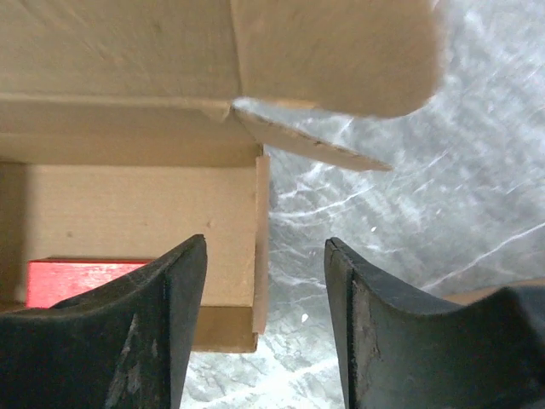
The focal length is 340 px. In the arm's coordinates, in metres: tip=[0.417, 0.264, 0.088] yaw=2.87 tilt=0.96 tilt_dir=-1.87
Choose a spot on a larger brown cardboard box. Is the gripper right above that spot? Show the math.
Larger brown cardboard box: at (129, 153)
Where the gripper would land: (269, 235)
Offset right in the picture ≈ -0.079 m
Offset up in the picture ≈ 0.044 m
Picture right, in the arm's axes = (cos(yaw), sin(yaw)) = (cos(2.87), sin(2.87)) = (-0.963, 0.268)
Picture up, in the arm's axes = (-sin(yaw), cos(yaw)) = (-0.268, -0.963)
Move = offset right × picture right + offset up × picture up = -0.079 × (-0.963, 0.268) + 0.044 × (-0.268, -0.963) = (0.064, -0.064) m
New position = tip + move = (0.417, 0.264) + (0.064, -0.064) = (0.481, 0.200) m
Distance to move = √(0.064² + (-0.064)²) = 0.091 m
Lined up (within 0.02 m)? 0.091 ≥ 0.02, so no
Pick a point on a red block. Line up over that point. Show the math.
Red block: at (55, 280)
Where the gripper would land: (269, 235)
Offset right in the picture ≈ -0.127 m
Offset up in the picture ≈ -0.028 m
Picture right, in the arm's axes = (cos(yaw), sin(yaw)) = (cos(2.87), sin(2.87)) = (-0.963, 0.268)
Picture up, in the arm's axes = (-sin(yaw), cos(yaw)) = (-0.268, -0.963)
Move = offset right × picture right + offset up × picture up = -0.127 × (-0.963, 0.268) + (-0.028) × (-0.268, -0.963) = (0.130, -0.007) m
New position = tip + move = (0.417, 0.264) + (0.130, -0.007) = (0.547, 0.257) m
Distance to move = √(0.130² + (-0.007)²) = 0.130 m
Lined up before the move (within 0.02 m)? 0.130 ≥ 0.02, so no
